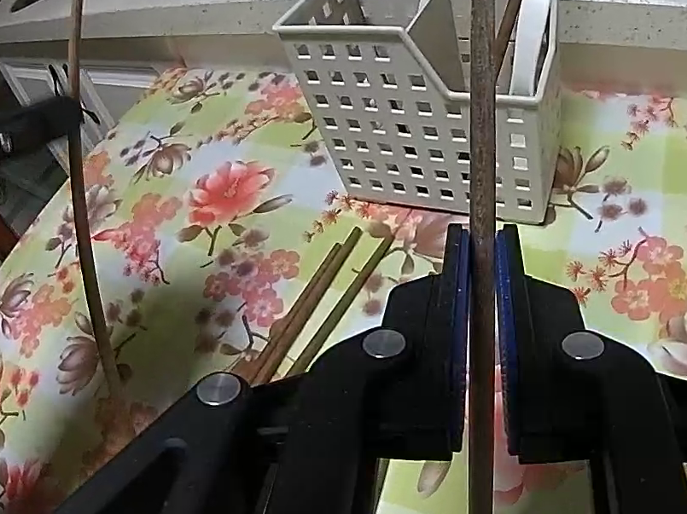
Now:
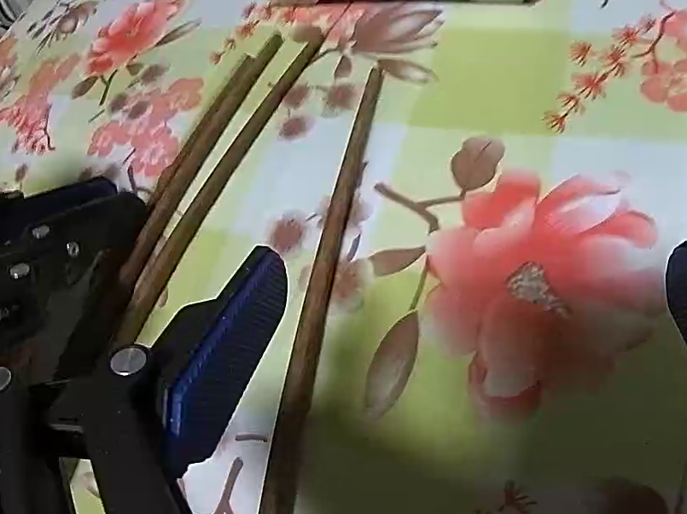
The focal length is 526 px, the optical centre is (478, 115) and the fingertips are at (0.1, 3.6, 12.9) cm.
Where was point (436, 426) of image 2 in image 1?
[459, 504]
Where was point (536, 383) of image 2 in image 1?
[520, 484]
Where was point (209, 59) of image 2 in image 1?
[302, 236]
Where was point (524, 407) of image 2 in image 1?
[512, 496]
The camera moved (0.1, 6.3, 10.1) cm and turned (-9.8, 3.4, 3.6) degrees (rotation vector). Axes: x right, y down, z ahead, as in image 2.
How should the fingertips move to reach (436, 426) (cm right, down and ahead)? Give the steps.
Match in image 1: (459, 504)
Lens distortion: too large to triangulate
Estimated depth: about 12.8 cm
Right of the camera: about -1.2 cm
Down from the camera: about 8.7 cm
From the fingertips = (right, down, depth) - fingertips = (-1.2, 8.7, 12.8) - (0.1, 3.6, 12.9) = (-1.3, 5.1, -0.1) cm
Between the fingers? no
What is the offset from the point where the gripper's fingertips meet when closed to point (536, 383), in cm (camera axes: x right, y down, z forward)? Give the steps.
Match in image 1: (520, 484)
Lens distortion: too large to triangulate
Estimated depth: about 13.4 cm
Right of the camera: about 1.6 cm
Down from the camera: about 7.6 cm
From the fingertips = (right, down, depth) - fingertips = (1.6, 7.6, 13.4) - (0.1, 3.6, 12.9) = (1.5, 4.0, 0.5) cm
Between the fingers? no
